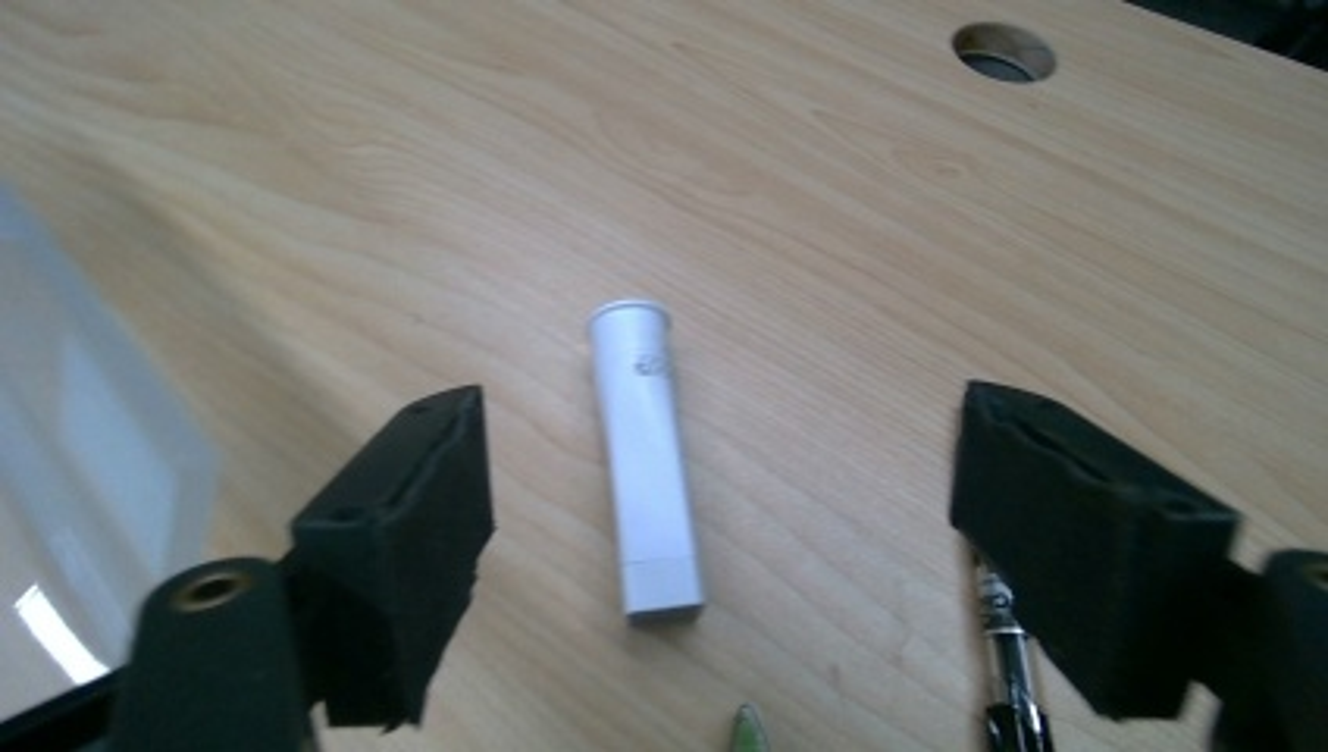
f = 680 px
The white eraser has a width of 1.8 centimeters.
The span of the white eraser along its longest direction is 8.8 centimeters.
